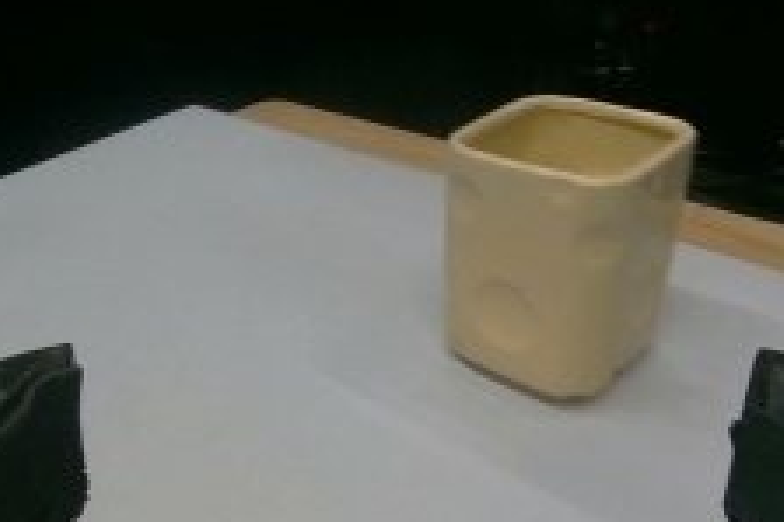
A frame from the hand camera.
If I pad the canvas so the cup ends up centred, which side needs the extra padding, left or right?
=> right
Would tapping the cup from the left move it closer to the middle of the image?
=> no
